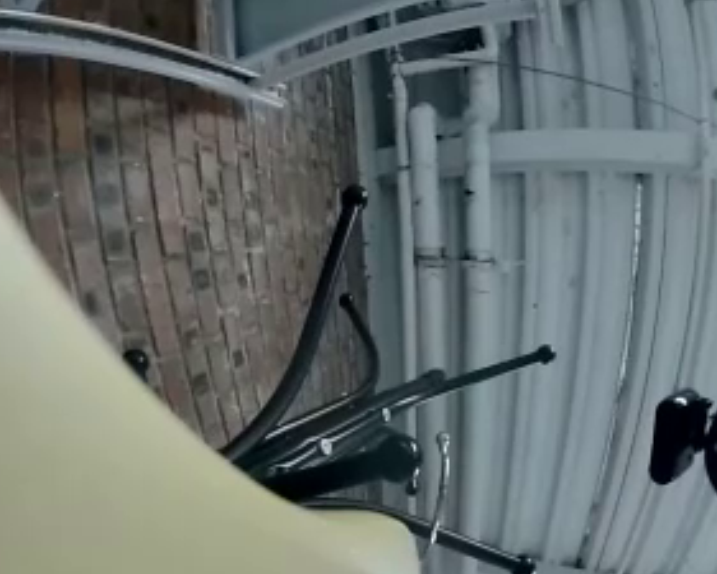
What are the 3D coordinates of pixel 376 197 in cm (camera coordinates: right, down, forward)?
(6.7, -34.6, 156.1)

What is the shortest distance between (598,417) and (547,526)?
660mm

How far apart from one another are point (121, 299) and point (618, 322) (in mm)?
1633

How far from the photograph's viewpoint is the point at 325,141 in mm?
1269

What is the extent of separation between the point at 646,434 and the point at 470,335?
3.074ft

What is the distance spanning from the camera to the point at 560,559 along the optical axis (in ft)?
4.949

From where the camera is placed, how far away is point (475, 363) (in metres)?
1.272

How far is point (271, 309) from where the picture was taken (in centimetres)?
100.3

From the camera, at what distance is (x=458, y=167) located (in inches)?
57.43

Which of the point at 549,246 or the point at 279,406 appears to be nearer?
the point at 279,406

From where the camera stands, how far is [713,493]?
3.754 ft

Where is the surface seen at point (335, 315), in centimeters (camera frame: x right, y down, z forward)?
(-7.4, 8.8, 127.3)

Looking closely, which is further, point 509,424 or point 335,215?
point 509,424

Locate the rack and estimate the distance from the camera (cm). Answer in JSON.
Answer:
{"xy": [332, 437], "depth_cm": 28.8}

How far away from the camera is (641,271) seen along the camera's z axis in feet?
4.397

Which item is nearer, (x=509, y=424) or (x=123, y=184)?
(x=123, y=184)

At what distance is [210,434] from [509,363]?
26.01 inches

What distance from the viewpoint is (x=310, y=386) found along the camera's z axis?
1126 millimetres
